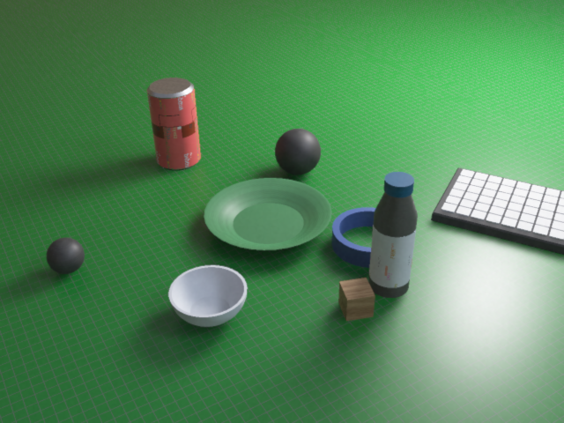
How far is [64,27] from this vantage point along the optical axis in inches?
59.36

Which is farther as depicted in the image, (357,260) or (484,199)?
(484,199)

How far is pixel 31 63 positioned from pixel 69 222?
0.611m

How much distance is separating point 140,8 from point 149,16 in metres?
0.073

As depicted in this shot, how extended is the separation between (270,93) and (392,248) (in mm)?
577

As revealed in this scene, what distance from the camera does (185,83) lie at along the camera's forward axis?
3.024ft

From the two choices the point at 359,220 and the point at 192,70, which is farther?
the point at 192,70

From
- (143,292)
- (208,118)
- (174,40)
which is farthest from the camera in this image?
(174,40)

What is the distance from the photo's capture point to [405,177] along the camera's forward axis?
2.179ft

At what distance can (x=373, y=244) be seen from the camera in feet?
2.304

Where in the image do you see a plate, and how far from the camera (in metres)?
[268, 213], 0.856 metres

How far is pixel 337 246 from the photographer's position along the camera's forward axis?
779 millimetres

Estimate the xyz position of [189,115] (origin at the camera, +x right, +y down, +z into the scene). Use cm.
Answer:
(-13.1, -13.6, 92.1)

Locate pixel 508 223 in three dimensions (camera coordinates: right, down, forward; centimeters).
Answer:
(28.3, 1.5, 80.8)

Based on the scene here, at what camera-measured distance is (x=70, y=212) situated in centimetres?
87.2

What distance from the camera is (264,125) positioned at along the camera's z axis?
1.078 m

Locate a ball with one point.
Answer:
(65,256)

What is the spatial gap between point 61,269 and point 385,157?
49.9 cm

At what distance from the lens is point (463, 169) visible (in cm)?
91.8
